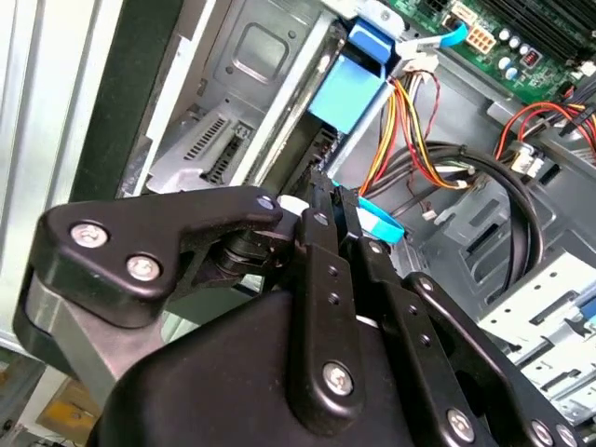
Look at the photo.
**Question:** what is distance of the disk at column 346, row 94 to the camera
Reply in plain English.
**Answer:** Around 0.153m.

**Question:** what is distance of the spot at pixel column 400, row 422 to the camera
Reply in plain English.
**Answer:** Around 0.069m.

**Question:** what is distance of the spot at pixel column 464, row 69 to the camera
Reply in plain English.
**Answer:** Around 0.280m.

